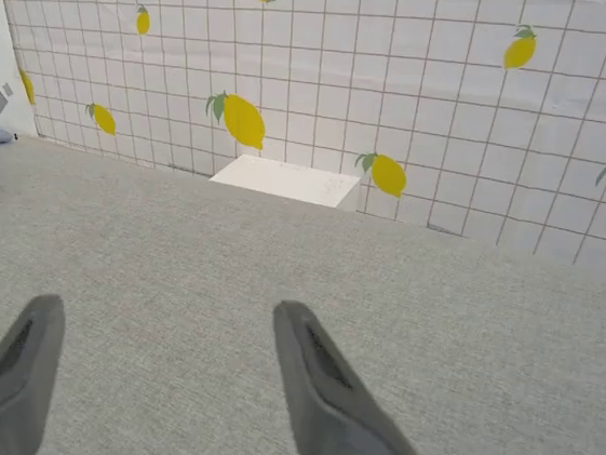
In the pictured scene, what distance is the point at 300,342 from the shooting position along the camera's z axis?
9.5 cm

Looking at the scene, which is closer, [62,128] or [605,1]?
[605,1]

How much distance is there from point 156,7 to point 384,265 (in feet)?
2.542

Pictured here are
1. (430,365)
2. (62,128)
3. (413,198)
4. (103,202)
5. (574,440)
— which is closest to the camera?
(574,440)

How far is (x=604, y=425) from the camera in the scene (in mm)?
239

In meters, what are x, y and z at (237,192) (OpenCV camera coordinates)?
(-0.049, -0.026, 0.406)

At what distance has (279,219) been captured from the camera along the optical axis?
1.208 ft

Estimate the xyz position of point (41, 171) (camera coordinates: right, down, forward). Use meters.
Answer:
(-0.220, -0.051, 0.424)

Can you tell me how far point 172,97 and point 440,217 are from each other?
0.509 metres

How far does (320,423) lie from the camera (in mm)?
84

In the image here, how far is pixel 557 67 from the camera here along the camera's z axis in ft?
2.495

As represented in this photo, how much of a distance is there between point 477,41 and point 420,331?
598mm

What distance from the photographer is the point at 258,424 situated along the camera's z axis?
0.705 feet

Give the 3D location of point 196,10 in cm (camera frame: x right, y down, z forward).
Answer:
(-17.6, -36.4, 89.6)

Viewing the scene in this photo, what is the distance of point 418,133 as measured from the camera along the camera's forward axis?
0.861 meters

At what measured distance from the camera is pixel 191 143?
3.386 feet

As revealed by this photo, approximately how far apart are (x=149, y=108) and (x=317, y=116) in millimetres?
343

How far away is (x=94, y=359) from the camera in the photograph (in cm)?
23.2

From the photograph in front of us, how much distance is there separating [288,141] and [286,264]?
0.655m

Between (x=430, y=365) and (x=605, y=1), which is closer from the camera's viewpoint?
(x=430, y=365)

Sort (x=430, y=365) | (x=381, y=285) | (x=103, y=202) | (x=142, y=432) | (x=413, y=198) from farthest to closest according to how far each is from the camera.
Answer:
1. (x=413, y=198)
2. (x=103, y=202)
3. (x=381, y=285)
4. (x=430, y=365)
5. (x=142, y=432)
